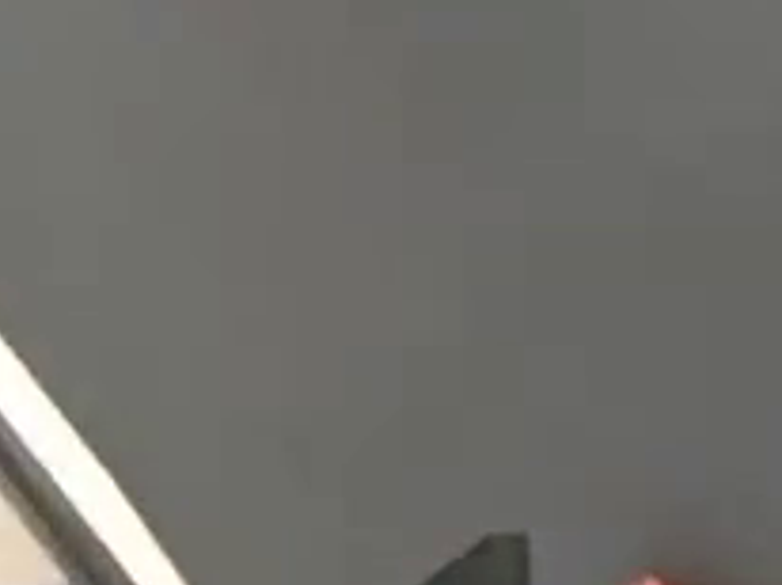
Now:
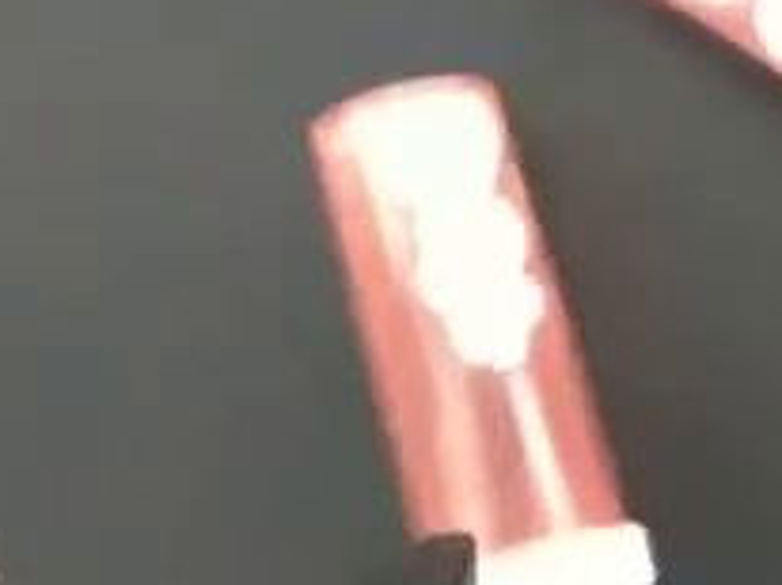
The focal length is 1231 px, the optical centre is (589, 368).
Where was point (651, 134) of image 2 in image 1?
[720, 561]
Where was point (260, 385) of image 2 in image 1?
out of view
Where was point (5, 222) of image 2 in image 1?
out of view
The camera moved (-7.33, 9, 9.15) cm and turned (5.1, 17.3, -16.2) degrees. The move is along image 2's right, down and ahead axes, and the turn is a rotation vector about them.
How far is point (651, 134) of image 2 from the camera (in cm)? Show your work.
Same point in image 1: (720, 561)
Lens distortion: small
With the camera's turn undone = (720, 561) rotated by (-5.1, -17.3, 16.2) degrees = (270, 656)
Disparity in y = 656 - 134 = 522 px
Pixels from centre = 656 - 368 = 288 px
Depth = (focal length × move down - pixels from centre × move ahead) / disparity = (1231 × 9 - 288 × 9.15) / 522 = (11079 - 2635.2) / 522 = 8443.8 / 522 = 16.2 cm
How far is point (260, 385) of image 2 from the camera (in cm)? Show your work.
Same point in image 1: out of view, so can't triangulate
Depth by eye ≈ 16.8 cm
